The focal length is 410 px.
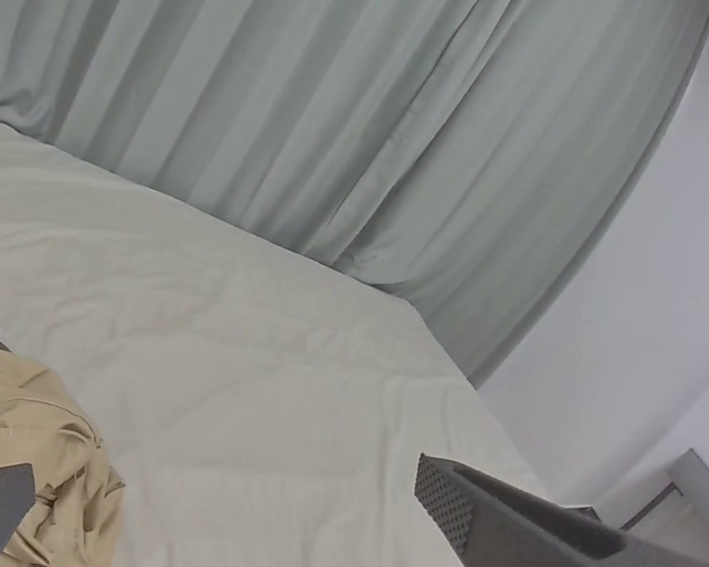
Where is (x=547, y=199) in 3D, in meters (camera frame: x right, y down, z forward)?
(0.892, -0.364, 1.868)

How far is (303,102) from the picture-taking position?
1231 millimetres

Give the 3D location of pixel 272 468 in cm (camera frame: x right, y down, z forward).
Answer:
(-10.9, 27.5, 57.7)

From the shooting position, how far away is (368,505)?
64.6 centimetres

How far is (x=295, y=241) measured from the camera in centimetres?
155.0

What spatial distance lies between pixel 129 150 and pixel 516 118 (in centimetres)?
144.5

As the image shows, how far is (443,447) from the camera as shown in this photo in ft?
3.186

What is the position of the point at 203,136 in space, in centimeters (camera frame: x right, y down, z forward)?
(-45.5, -46.7, 118.1)

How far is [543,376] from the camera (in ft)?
7.108

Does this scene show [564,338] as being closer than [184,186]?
No

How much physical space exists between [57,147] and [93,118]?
14.7 centimetres

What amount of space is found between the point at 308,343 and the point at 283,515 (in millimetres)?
490

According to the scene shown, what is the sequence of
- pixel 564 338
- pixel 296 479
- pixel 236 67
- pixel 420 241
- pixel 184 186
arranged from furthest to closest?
pixel 564 338, pixel 420 241, pixel 184 186, pixel 236 67, pixel 296 479

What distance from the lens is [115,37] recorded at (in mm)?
895

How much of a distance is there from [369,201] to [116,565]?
135.7 cm

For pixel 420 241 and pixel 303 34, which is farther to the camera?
pixel 420 241

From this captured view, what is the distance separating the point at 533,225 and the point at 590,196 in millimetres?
373

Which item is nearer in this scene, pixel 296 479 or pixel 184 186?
pixel 296 479

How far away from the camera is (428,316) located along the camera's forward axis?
6.567 ft

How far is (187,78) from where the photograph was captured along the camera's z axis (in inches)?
41.43

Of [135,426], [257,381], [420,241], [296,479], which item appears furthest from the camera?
[420,241]

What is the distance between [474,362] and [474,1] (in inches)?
67.78

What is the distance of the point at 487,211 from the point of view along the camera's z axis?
70.26 inches
